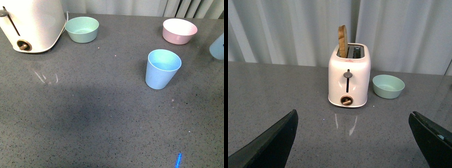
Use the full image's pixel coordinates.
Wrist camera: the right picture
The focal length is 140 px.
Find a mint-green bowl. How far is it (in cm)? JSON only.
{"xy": [388, 86], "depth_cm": 58.3}
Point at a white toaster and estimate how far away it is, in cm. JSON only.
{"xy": [349, 80], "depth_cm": 39.3}
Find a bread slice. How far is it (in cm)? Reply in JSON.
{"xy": [342, 45], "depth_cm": 42.7}
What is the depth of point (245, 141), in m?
0.351
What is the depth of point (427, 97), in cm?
53.2
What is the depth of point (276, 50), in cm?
70.8
